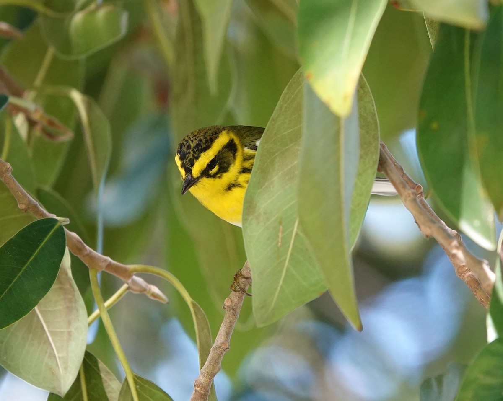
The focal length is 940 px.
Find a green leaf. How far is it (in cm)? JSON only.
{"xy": [279, 216], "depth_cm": 44.9}
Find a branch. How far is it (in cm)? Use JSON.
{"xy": [439, 229], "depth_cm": 38.0}
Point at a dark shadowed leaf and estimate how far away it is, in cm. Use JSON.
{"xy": [453, 136], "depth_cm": 41.3}
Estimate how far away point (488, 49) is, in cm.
40.6
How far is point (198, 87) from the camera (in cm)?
67.3
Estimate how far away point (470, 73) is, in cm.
41.5
